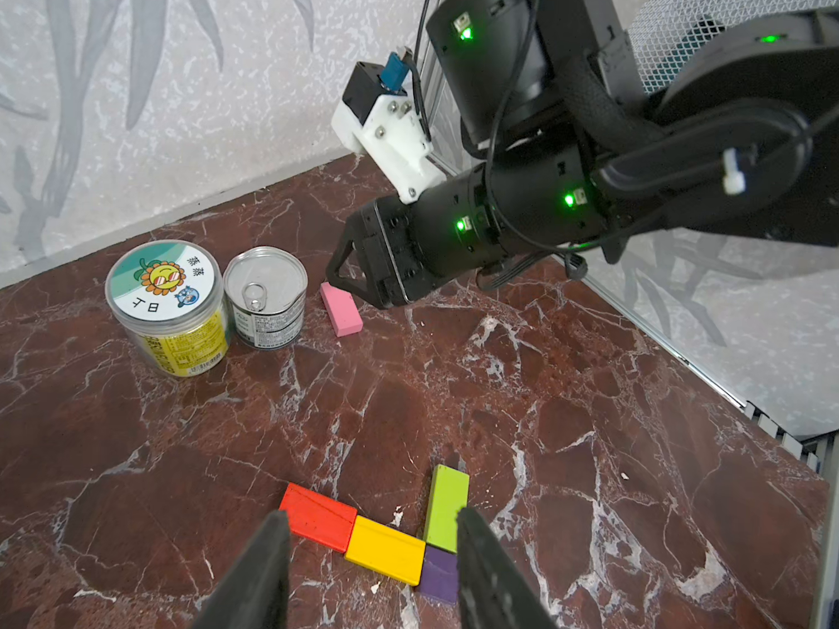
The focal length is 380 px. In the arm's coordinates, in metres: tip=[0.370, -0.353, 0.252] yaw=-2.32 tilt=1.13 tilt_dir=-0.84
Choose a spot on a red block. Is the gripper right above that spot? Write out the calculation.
Red block: at (322, 518)
Spot straight below the gripper: (314, 591)
Error right in the image ≈ 0.001 m
Error up in the image ≈ 0.045 m
Image right, in the arm's axes = (cos(yaw), sin(yaw)) = (cos(-2.32), sin(-2.32)) = (-0.681, -0.732)
Image up, in the arm's axes = (-sin(yaw), cos(yaw)) = (0.732, -0.681)
Move = error right * image right + error up * image up = 0.001 * (-0.681, -0.732) + 0.045 * (0.732, -0.681) = (0.032, -0.031) m
Target = tip + move = (0.370, -0.353) + (0.032, -0.031) = (0.402, -0.384) m
Distance to move = sqrt(0.032^2 + (-0.031)^2) = 0.045 m
Lined up (within 0.02 m)? 0.045 >= 0.02, so no
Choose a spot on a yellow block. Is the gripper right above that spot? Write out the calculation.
Yellow block: at (381, 548)
Spot straight below the gripper: (314, 591)
Error right in the image ≈ 0.048 m
Error up in the image ≈ 0.026 m
Image right, in the arm's axes = (cos(yaw), sin(yaw)) = (cos(-2.32), sin(-2.32)) = (-0.681, -0.732)
Image up, in the arm's axes = (-sin(yaw), cos(yaw)) = (0.732, -0.681)
Move = error right * image right + error up * image up = 0.048 * (-0.681, -0.732) + 0.026 * (0.732, -0.681) = (-0.014, -0.053) m
Target = tip + move = (0.370, -0.353) + (-0.014, -0.053) = (0.356, -0.406) m
Distance to move = sqrt((-0.014)^2 + (-0.053)^2) = 0.055 m
Lined up (within 0.02 m)? 0.055 >= 0.02, so no
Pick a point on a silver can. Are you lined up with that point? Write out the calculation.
Silver can: at (266, 279)
Spot straight below the gripper: (314, 591)
Error right in the image ≈ -0.070 m
Error up in the image ≈ 0.223 m
Image right, in the arm's axes = (cos(yaw), sin(yaw)) = (cos(-2.32), sin(-2.32)) = (-0.681, -0.732)
Image up, in the arm's axes = (-sin(yaw), cos(yaw)) = (0.732, -0.681)
Move = error right * image right + error up * image up = -0.070 * (-0.681, -0.732) + 0.223 * (0.732, -0.681) = (0.211, -0.101) m
Target = tip + move = (0.370, -0.353) + (0.211, -0.101) = (0.581, -0.454) m
Distance to move = sqrt(0.211^2 + (-0.101)^2) = 0.234 m
Lined up (within 0.02 m)? 0.234 >= 0.02, so no
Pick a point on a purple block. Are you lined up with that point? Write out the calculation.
Purple block: at (437, 585)
Spot straight below the gripper: (314, 591)
Error right in the image ≈ 0.092 m
Error up in the image ≈ 0.004 m
Image right, in the arm's axes = (cos(yaw), sin(yaw)) = (cos(-2.32), sin(-2.32)) = (-0.681, -0.732)
Image up, in the arm's axes = (-sin(yaw), cos(yaw)) = (0.732, -0.681)
Move = error right * image right + error up * image up = 0.092 * (-0.681, -0.732) + 0.004 * (0.732, -0.681) = (-0.060, -0.070) m
Target = tip + move = (0.370, -0.353) + (-0.060, -0.070) = (0.310, -0.423) m
Distance to move = sqrt((-0.060)^2 + (-0.070)^2) = 0.092 m
Lined up (within 0.02 m)? 0.092 >= 0.02, so no
